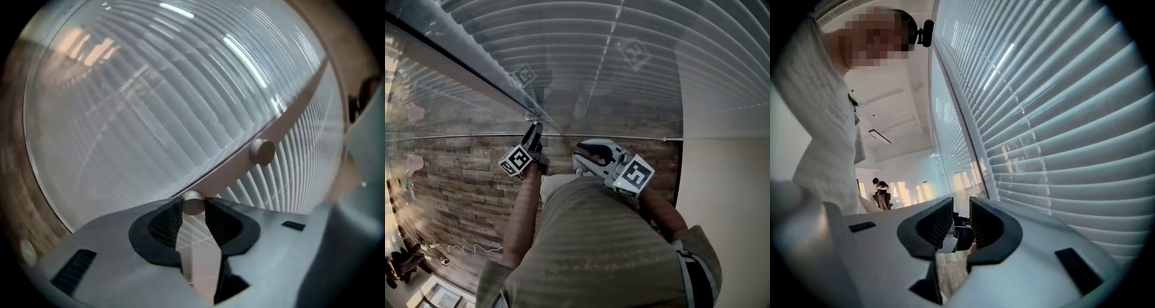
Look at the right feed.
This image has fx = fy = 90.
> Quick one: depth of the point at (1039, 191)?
roughly 0.12 meters
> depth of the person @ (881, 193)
roughly 2.39 meters
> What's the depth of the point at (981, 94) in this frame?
roughly 0.20 meters
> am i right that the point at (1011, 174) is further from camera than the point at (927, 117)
no
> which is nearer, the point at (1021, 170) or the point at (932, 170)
the point at (1021, 170)
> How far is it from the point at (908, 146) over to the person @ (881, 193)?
roughly 2.52 meters
